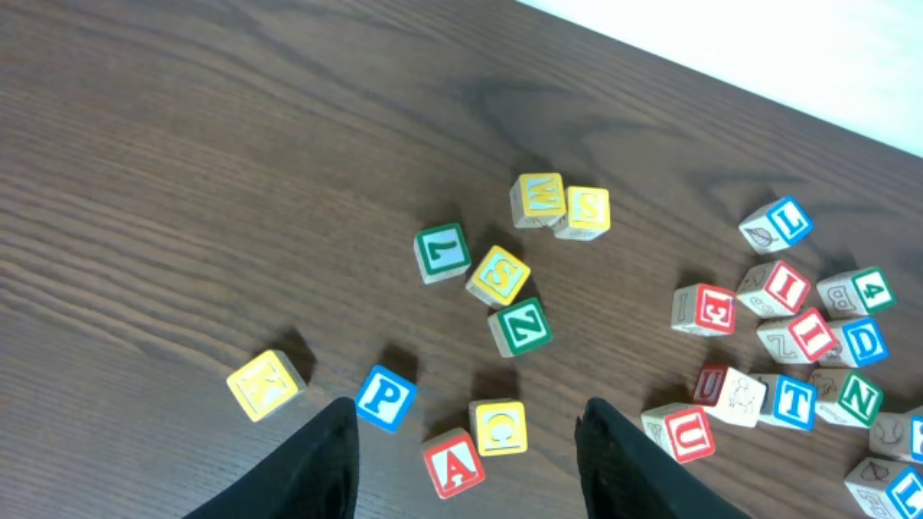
Is the breadth of the yellow cube @ 495,283 smaller than 0.05 m?
[A] Yes [B] No
A
What is the depth value of the yellow cube @ 495,283?
[A] 1.60 m [B] 0.53 m [C] 0.92 m [D] 0.30 m
D
